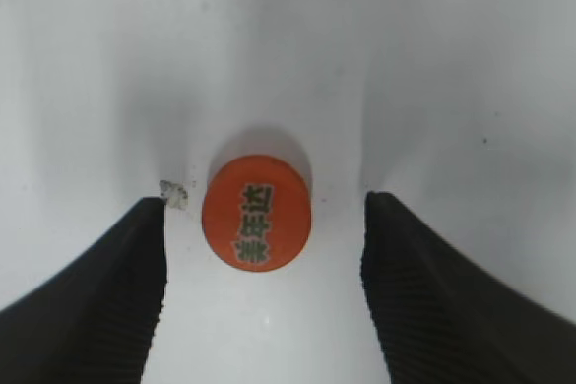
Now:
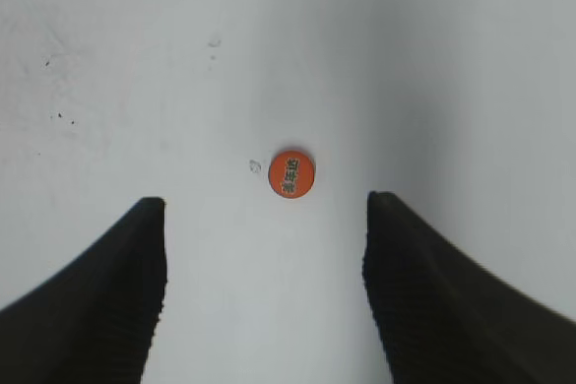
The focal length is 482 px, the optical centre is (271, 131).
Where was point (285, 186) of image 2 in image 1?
[243, 249]
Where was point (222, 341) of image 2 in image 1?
out of view
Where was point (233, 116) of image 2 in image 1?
[107, 80]
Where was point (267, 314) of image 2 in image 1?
out of view
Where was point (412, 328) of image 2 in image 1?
on the gripper
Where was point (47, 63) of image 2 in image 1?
out of view
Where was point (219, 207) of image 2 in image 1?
hidden
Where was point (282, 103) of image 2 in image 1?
[222, 41]
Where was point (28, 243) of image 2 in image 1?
out of view
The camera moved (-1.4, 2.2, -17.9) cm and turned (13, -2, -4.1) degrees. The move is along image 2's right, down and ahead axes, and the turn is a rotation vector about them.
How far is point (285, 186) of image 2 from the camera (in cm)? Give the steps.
In image 1: (243, 249)
Lens distortion: small
With the camera's turn undone = (243, 249) rotated by (-13, 2, 4.1) degrees = (245, 372)
Parallax in y = 372 - 186 = 186 px
Pixels from centre = 372 - 131 = 241 px
Depth = (focal length * move down - pixels from centre * move ahead) / parallax = (482 * 2.2 - 241 * (-17.9)) / 186 = (1060.4 - (-4313.9)) / 186 = 5374.3 / 186 = 28.9 cm
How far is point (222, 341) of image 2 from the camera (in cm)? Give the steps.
In image 1: out of view, so can't triangulate
Depth: about 31.0 cm
